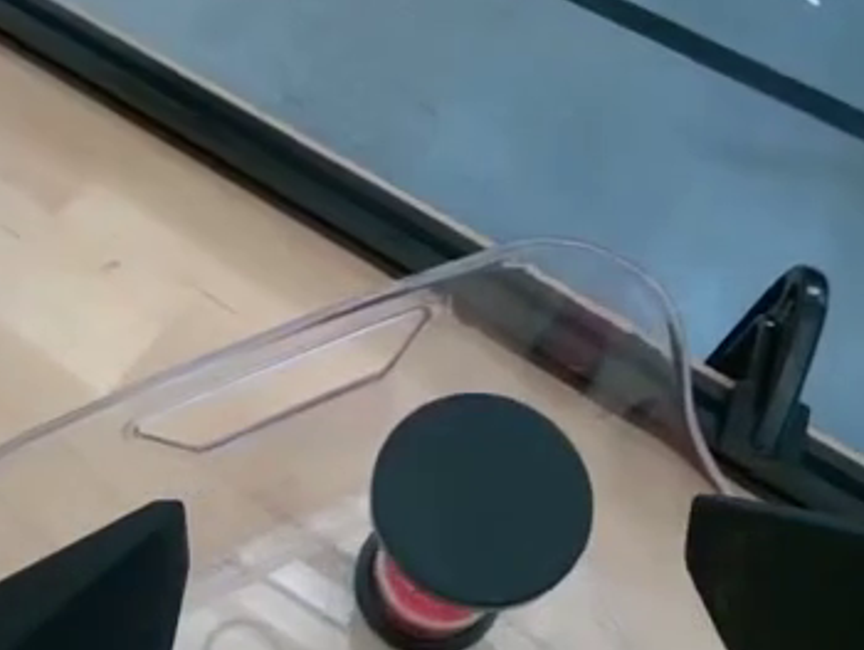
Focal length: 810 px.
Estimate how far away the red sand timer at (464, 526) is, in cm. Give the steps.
Actual size ≈ 4.4 cm
Opposite edges: (370, 509), (584, 548)
Apparent size = √((584 - 370)² + (548 - 509)²) = 218 px
Distance = focal length · actual size / apparent size = 810 · 4.4 / 218 = 16.3 cm
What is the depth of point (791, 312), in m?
0.27
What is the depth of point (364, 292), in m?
0.30
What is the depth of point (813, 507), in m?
0.27
